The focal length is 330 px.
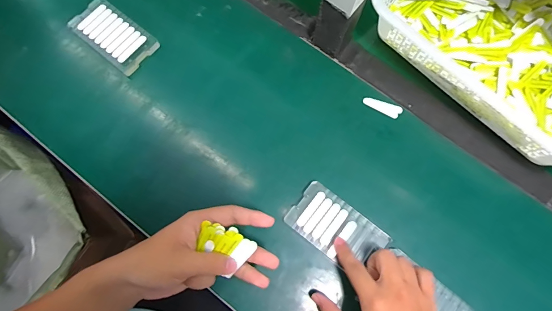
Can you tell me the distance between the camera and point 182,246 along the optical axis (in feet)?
1.071

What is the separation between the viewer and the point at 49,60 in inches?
19.04

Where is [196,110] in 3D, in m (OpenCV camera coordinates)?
(-0.111, -0.063, 0.465)

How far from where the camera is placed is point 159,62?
0.484 metres

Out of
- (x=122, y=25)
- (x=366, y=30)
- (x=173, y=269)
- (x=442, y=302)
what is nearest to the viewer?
(x=173, y=269)

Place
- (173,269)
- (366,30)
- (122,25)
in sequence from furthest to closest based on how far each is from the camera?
(366,30)
(122,25)
(173,269)

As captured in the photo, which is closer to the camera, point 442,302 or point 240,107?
point 442,302

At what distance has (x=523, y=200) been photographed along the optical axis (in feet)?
1.447

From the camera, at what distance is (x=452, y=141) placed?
18.08 inches

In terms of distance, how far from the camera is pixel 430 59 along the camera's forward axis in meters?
0.443

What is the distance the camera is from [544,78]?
1.477 feet

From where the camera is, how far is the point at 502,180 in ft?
1.465

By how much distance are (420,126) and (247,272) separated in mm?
304

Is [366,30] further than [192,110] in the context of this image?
Yes

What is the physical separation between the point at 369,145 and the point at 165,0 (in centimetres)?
37.3

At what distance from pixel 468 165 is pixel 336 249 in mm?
216

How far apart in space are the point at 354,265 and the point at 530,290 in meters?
0.243

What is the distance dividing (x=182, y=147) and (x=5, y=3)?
0.373 metres

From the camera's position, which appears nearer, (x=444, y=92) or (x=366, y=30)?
(x=444, y=92)

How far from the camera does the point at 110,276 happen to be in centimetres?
32.2

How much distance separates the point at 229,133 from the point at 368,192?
0.202 m

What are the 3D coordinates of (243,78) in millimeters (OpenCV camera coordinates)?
(-47, -112, 485)

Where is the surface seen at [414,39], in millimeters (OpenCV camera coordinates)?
(185, -155, 445)
